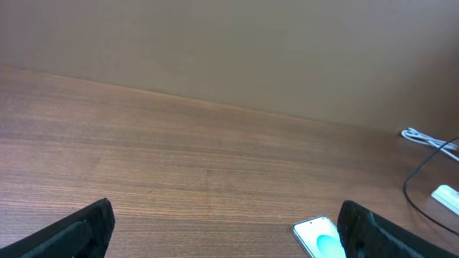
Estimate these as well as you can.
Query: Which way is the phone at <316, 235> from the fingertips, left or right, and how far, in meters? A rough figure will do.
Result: About 0.12m to the right, I think.
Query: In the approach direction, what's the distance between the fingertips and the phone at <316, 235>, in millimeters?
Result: 152mm more.
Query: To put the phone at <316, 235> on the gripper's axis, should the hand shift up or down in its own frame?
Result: You'd move down.
